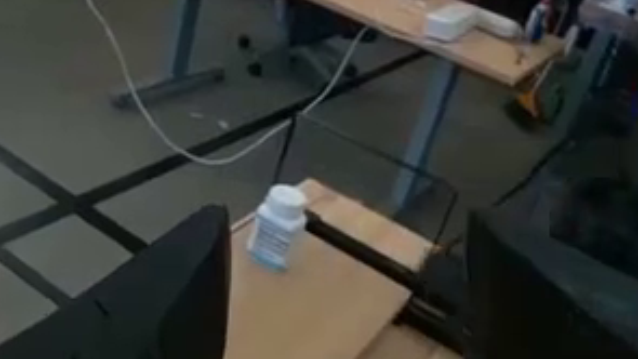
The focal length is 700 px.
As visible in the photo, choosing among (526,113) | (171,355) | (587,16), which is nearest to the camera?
(171,355)

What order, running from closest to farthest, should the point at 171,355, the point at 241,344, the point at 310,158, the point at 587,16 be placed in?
the point at 171,355
the point at 241,344
the point at 587,16
the point at 310,158

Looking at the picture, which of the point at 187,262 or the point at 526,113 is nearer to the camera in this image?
the point at 187,262

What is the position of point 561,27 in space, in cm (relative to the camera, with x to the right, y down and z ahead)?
(84.9, -53.8, 245.1)

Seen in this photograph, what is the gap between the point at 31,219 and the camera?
7.077 feet

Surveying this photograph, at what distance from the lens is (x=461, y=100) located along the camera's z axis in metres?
4.03

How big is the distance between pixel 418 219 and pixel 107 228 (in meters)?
1.21

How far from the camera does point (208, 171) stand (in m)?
2.71

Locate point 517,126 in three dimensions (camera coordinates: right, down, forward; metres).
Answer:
(1.102, -0.300, 3.919)

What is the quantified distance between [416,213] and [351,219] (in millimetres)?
1895

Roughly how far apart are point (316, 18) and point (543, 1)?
4.561 ft

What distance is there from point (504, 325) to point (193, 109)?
10.283ft

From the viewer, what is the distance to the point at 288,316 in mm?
697

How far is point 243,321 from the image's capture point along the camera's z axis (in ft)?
2.22

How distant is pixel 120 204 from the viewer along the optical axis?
2.36 m

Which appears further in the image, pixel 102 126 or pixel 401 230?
pixel 102 126

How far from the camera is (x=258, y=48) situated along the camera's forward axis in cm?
399.3

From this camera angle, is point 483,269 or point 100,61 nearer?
point 483,269

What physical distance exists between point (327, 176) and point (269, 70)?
1.07 meters

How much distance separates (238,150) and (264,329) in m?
2.29

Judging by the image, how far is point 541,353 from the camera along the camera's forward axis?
0.09 meters

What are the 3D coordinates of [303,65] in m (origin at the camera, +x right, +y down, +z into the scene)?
(-0.088, -0.643, 3.911)

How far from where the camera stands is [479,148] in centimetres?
353.0
